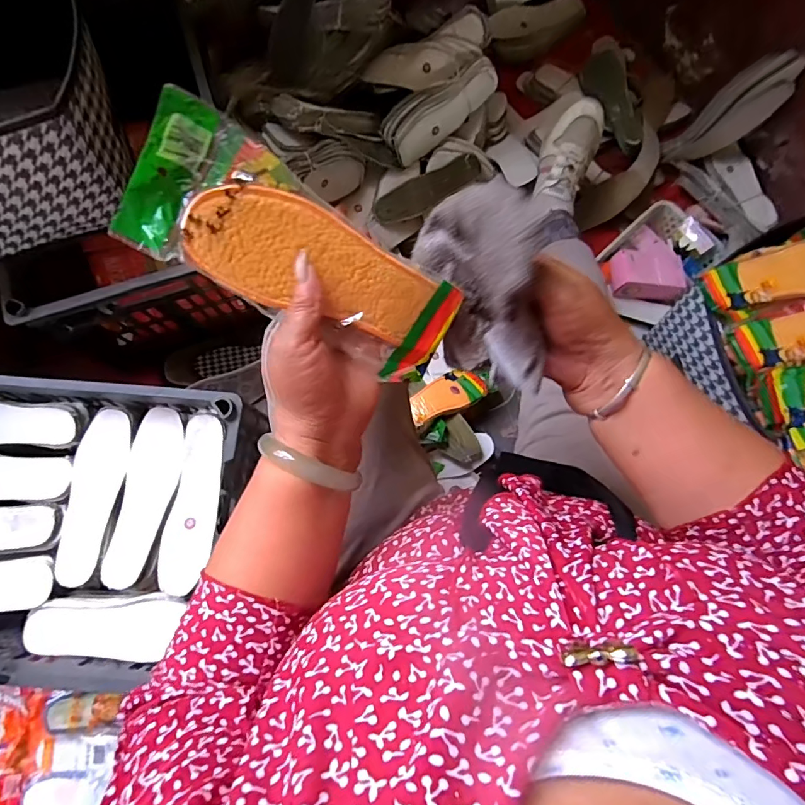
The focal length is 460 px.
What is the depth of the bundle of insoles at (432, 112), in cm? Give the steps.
Edges: (391, 148), (491, 62)
Physical size ≈ 24.7 cm
Size in the image = √((491 − 391)² + (148 − 62)²) = 132 px
Depth = focal length × physical size / size in the image = 460 × 24.7 / 132 = 86.1 cm
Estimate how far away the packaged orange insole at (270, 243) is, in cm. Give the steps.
Edges: (139, 154), (449, 328)
Physical size ≈ 22.4 cm
Size in the image = √((449 − 139)² + (328 − 154)²) = 355 px
Depth = focal length × physical size / size in the image = 460 × 22.4 / 355 = 29.0 cm
